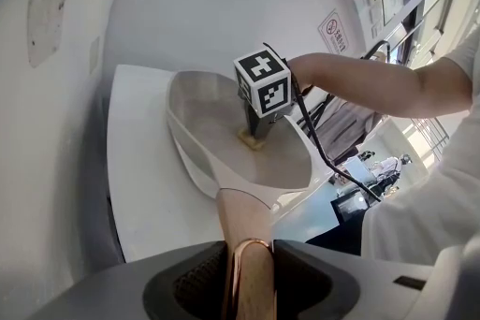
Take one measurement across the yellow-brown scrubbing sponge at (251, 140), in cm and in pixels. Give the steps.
True size ≈ 7.4 cm
Endpoints: (238, 132), (262, 147)
Size in pixels = √((262 - 238)² + (147 - 132)²) = 28 px
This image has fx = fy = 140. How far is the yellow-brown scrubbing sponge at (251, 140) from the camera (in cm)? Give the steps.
Depth = focal length · true size / size in pixels = 140 · 7.4 / 28 = 37.0 cm
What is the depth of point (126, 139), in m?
0.15
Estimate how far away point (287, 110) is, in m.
0.26
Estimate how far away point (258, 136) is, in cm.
34.0
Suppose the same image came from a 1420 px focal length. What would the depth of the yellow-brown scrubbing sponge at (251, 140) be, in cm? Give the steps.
Depth = focal length · true size / size in pixels = 1420 · 7.4 / 28 = 375.3 cm
